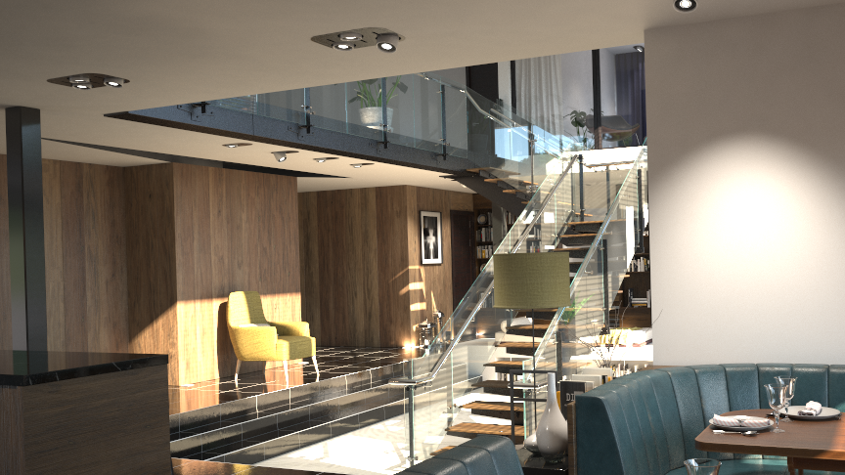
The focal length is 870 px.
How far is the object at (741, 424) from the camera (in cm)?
371.1
